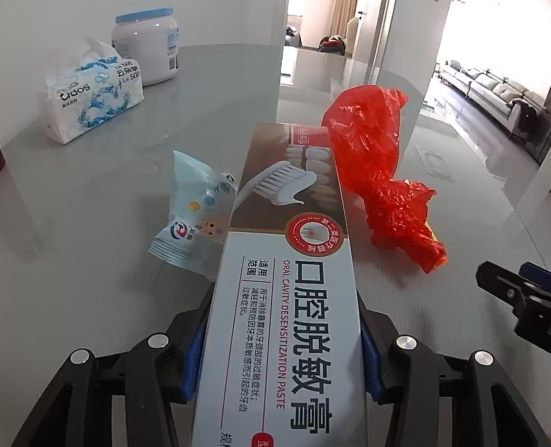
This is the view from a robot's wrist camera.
Where along the depth axis is the crumpled red plastic bag at (x=377, y=175), counting from the camera? Measure in mm. Number only.
203
What's the 3D distance the crumpled red plastic bag at (x=377, y=175) to the white jar at (x=145, y=47)? Measure in mm. Number only.
475
Which sits further from the lens, the white jar at (x=145, y=47) or the toothpaste box at (x=282, y=323)?
white jar
distance camera the surface at (x=288, y=240)
Measure in mm. Number only.
113
Depth check: which is nearer the camera, the surface at (x=130, y=96) or the light blue wipes packet at (x=192, y=215)?
light blue wipes packet at (x=192, y=215)
Say how much deeper the surface at (x=505, y=241) sits than the surface at (x=474, y=327). Measure in mm. Number only.
73
